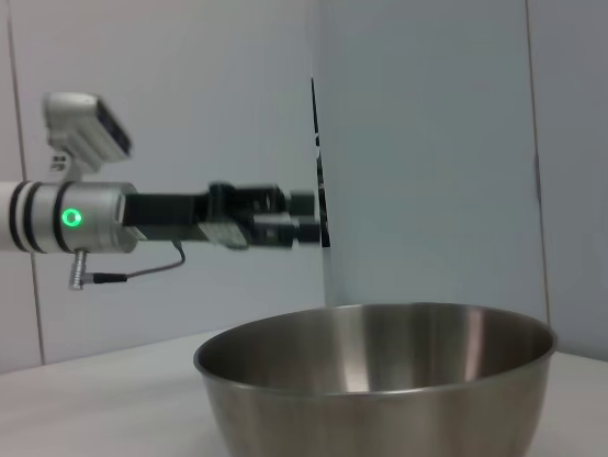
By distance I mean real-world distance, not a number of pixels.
measured distance the spot at pixel [150, 77] to the spot at pixel [259, 10] ... 0.191 m.
further back: the spot at pixel [47, 321] or the spot at pixel [259, 10] ... The spot at pixel [259, 10].
extra depth of the spot at pixel [136, 115] over the spot at pixel [347, 455] ... 0.527 m.
the spot at pixel [33, 345] to the spot at pixel [373, 432] dist ... 0.601 m.
depth diff the spot at pixel [150, 77] - the spot at pixel [373, 432] ... 0.540 m.
